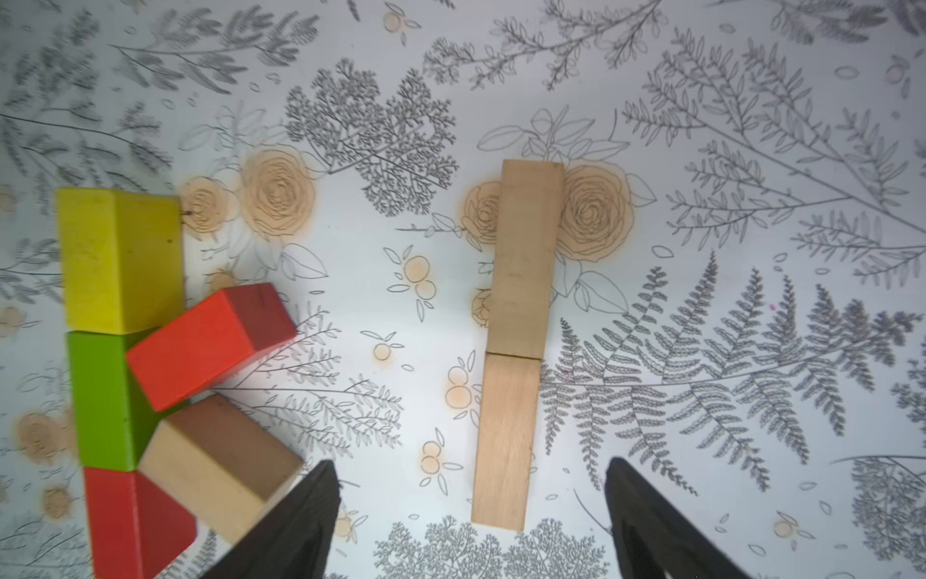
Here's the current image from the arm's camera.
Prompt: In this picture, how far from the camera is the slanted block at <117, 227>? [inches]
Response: 5.5 in, roughly.

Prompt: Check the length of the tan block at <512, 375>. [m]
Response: close to 0.074 m

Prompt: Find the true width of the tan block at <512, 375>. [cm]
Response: About 2.4 cm across.

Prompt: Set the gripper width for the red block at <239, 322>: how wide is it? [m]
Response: My estimate is 0.031 m.

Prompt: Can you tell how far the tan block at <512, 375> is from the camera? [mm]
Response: The depth is 140 mm.

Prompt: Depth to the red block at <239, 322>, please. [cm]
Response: Roughly 13.6 cm.

